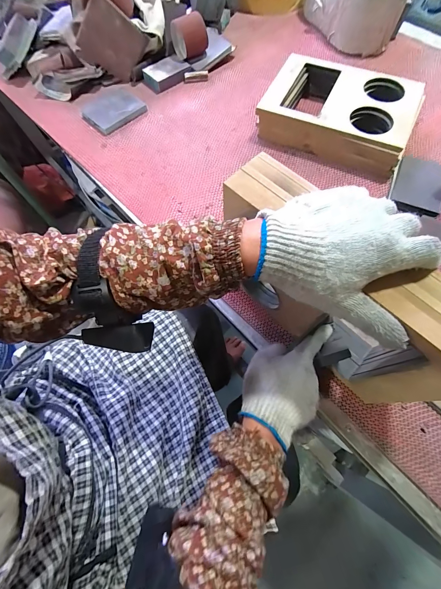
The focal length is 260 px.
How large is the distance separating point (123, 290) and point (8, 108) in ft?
4.718

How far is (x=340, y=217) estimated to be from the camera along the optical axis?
20.6cm

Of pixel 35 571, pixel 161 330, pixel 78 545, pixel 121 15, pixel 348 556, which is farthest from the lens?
pixel 348 556

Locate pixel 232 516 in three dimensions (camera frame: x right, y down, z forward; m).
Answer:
(0.011, 0.199, 0.237)

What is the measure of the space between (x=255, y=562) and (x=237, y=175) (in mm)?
357

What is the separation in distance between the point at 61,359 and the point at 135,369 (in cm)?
13.0

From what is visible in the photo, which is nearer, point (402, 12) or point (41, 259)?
point (41, 259)

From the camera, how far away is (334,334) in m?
0.369

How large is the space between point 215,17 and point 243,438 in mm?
964

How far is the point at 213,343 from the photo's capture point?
2.444 feet

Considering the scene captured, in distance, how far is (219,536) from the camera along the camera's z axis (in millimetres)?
227

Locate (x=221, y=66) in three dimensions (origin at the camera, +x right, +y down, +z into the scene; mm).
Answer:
(2, -569, 658)

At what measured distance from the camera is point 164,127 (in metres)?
0.581

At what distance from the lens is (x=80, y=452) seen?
0.354 m

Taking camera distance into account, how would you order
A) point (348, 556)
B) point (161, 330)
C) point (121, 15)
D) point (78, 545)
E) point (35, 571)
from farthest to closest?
point (348, 556)
point (121, 15)
point (161, 330)
point (78, 545)
point (35, 571)

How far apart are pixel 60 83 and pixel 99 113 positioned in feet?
0.483

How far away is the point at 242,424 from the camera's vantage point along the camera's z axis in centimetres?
28.0

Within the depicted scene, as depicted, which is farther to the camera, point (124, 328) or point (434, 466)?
point (434, 466)

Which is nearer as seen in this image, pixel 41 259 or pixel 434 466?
pixel 41 259

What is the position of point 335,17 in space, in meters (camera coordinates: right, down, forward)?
(0.276, -0.666, 0.634)

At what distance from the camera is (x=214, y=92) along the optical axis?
626 mm

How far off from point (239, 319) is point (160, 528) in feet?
0.879

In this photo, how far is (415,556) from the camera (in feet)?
2.546
